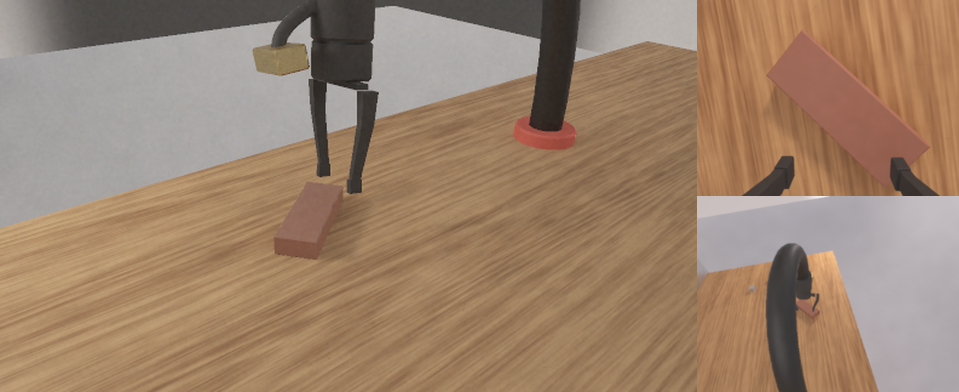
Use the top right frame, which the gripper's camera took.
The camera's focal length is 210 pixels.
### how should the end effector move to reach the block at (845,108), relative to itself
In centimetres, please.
right by 0.2 / up by 3.3 / forward by 2.4

